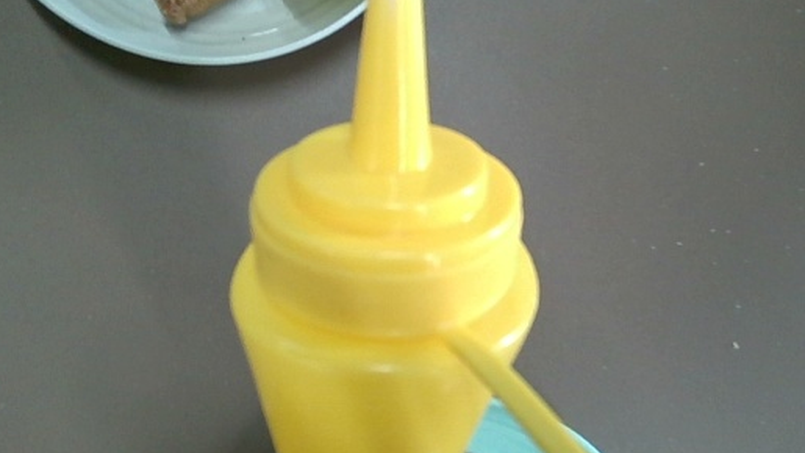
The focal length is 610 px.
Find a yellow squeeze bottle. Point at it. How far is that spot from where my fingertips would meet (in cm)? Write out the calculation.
Where the fingertips would meet: pixel (397, 431), depth ≈ 16.4 cm
Yellow squeeze bottle: pixel (386, 249), depth ≈ 7.4 cm
Ahead = object depth − fingertip depth = 7.4 − 16.4 = -9.0 cm
Right of the fingertips ≈ 0.5 cm
Down from the fingertips ≈ -5.5 cm
Distance = √(ahead² + right² + down²) = √((-9.0)² + 0.5² + (-5.5)²) = 10.6 cm
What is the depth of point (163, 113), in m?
0.280
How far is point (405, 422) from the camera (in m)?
0.081
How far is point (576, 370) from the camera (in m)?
0.304
